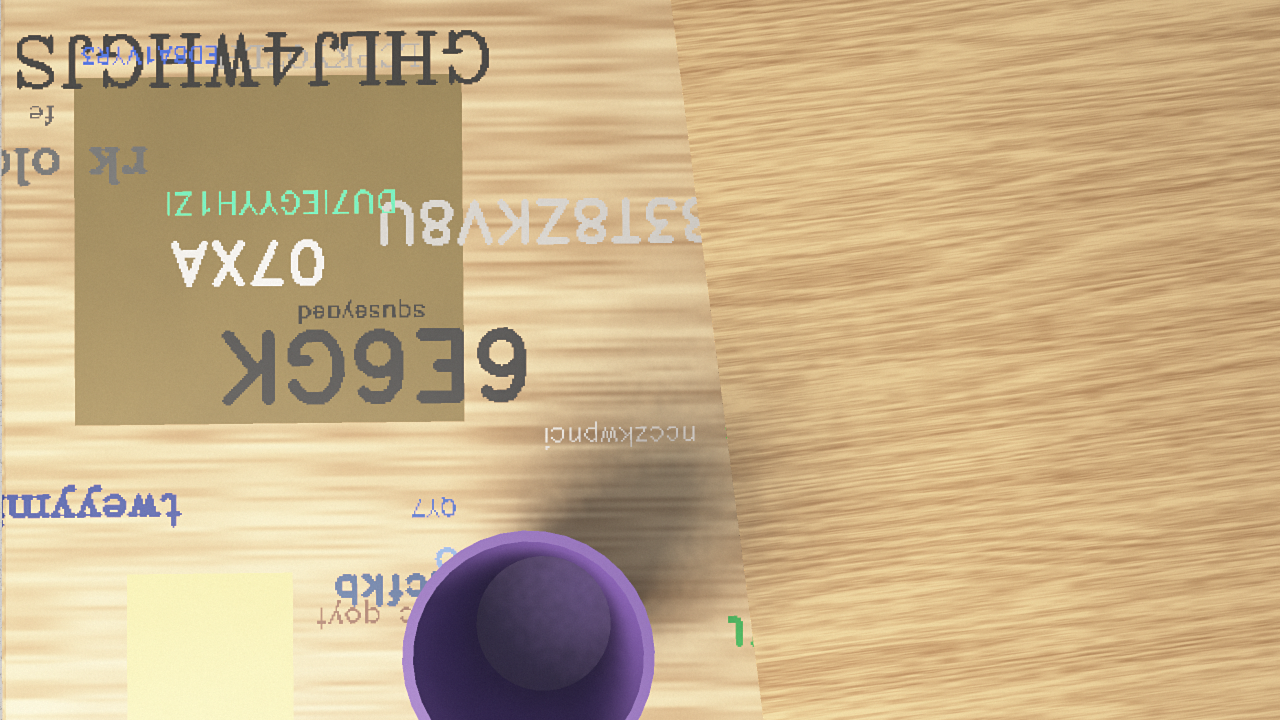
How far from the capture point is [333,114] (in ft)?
1.840

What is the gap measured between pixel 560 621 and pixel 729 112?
0.171 meters

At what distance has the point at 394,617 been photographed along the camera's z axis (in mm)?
557

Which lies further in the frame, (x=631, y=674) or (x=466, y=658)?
(x=466, y=658)

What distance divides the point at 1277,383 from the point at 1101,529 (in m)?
0.073

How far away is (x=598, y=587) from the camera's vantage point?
0.553 m

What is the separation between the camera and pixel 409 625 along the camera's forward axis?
0.478 metres

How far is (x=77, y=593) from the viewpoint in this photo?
1.827ft

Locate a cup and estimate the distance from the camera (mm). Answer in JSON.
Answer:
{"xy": [528, 635], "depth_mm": 552}

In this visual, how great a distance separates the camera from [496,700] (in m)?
0.529

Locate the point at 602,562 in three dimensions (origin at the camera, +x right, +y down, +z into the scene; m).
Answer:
(-0.010, 0.055, 0.479)

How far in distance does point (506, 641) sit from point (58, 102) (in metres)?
0.225

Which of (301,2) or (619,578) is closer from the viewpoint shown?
(619,578)

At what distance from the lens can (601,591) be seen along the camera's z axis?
1.813ft

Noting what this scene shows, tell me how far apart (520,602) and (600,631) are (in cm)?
2.7

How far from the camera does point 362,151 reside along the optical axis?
56.0 cm

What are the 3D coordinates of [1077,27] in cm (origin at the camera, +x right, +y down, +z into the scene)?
(14.0, -10.7, 56.1)
